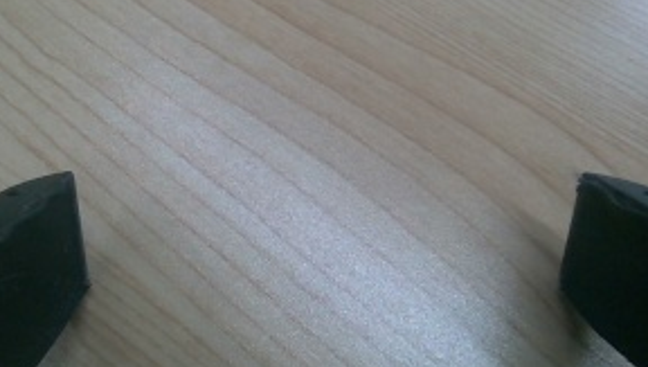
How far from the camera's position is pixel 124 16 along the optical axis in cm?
12.0

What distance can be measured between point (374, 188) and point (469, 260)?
0.024 meters

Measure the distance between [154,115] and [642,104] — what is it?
11.4 centimetres

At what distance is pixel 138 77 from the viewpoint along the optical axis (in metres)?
0.113

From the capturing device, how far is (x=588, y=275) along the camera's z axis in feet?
0.273

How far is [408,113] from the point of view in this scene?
0.376ft

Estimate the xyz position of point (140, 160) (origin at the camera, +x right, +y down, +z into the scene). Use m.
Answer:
(-0.041, -0.005, 0.104)

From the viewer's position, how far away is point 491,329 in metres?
0.097

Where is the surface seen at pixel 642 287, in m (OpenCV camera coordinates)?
(0.044, 0.014, 0.074)

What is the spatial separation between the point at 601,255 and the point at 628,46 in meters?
0.074

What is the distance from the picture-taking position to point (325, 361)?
92 millimetres

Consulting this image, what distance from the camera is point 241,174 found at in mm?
105

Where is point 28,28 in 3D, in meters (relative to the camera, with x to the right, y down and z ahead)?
(-0.075, -0.040, 0.116)

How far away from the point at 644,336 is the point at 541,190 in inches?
1.60

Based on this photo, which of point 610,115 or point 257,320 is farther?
point 610,115

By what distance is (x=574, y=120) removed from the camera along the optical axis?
0.118 metres

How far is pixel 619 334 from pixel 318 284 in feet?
0.162

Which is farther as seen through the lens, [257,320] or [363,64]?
[363,64]

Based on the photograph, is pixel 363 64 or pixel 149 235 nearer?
pixel 149 235

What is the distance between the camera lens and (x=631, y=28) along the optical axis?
0.428 feet

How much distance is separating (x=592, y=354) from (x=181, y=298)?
78 mm
